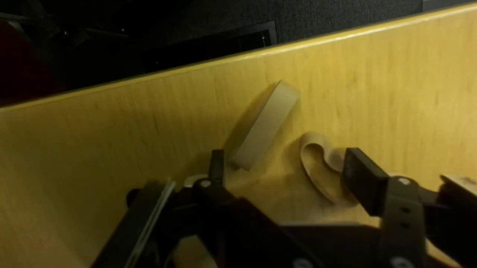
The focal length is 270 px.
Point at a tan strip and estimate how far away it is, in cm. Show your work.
Location: (285, 95)
Edge pixels: (241, 167), (291, 86)
Apparent size = sqrt((291 - 241)**2 + (167 - 86)**2) = 95 px
Physical size ~ 5.5 cm
Distance from the camera = focal length * physical size / apparent size = 270 * 5.5 / 95 = 15.6 cm
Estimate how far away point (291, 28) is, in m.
0.852
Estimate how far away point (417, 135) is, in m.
0.166
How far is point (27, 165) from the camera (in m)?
0.180
